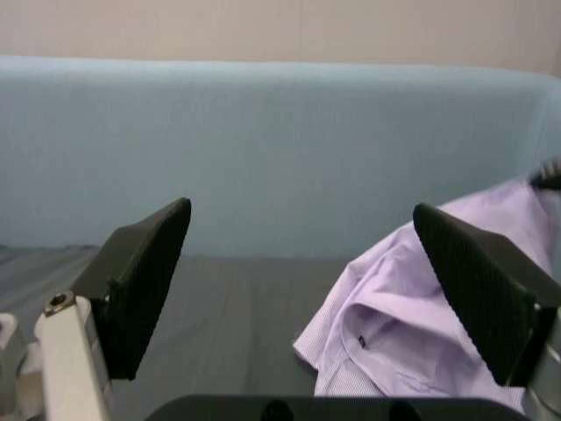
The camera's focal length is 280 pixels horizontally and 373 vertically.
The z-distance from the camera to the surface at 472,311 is 9.2 cm.
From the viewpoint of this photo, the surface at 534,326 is 7.1 cm away.
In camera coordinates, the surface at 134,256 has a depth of 8.5 cm.
